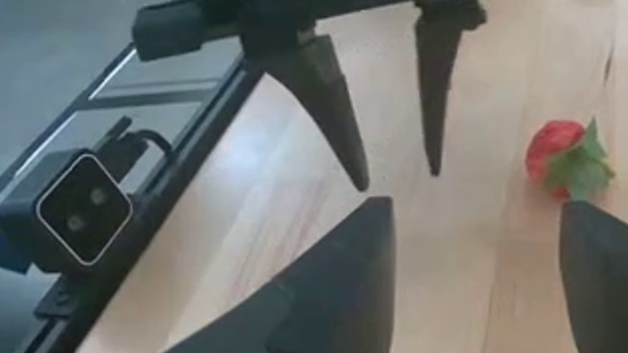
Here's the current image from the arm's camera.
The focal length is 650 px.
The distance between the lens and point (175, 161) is 40.6 cm.
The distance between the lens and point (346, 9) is 22.0 cm.
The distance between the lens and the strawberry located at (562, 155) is 27.3 cm.
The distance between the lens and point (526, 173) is 30.1 cm.
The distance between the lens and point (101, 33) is 306.1 cm.
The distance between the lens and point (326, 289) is 7.2 cm.
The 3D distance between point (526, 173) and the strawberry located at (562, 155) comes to 3.0 cm.
